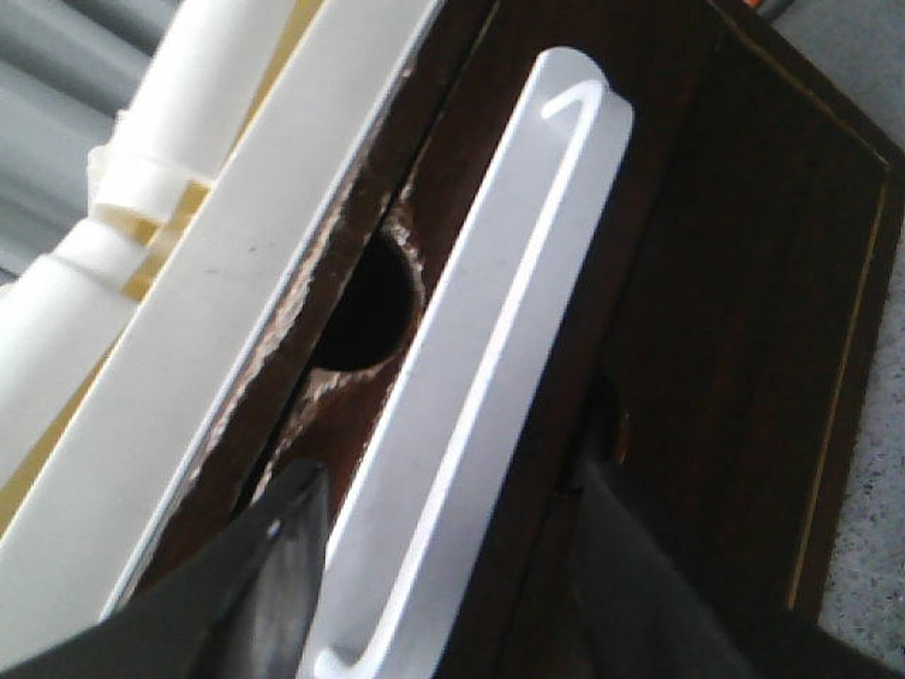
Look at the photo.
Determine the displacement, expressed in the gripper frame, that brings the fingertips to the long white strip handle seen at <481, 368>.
Right 0.7 cm, up 0.6 cm, forward 4.3 cm.
